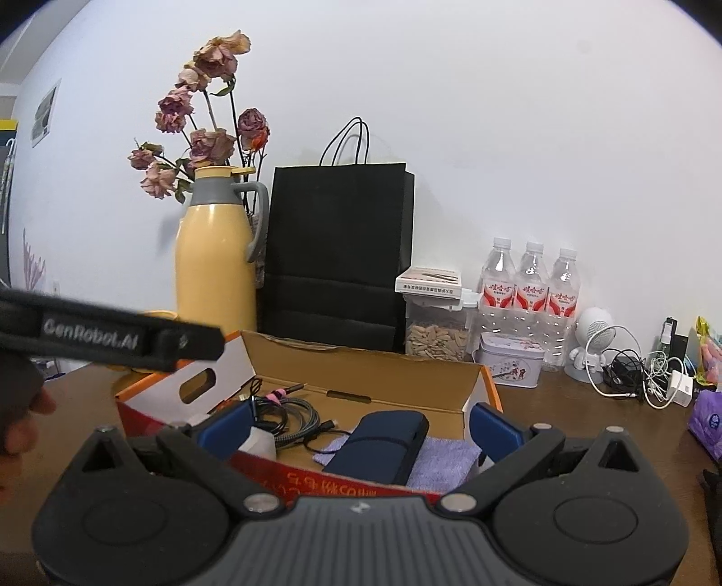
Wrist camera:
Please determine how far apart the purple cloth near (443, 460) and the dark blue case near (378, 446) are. 0.064 meters
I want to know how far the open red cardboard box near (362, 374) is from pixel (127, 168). 1.008 meters
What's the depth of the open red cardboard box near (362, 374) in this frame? 0.415 meters
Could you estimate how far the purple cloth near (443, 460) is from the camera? 0.274 meters
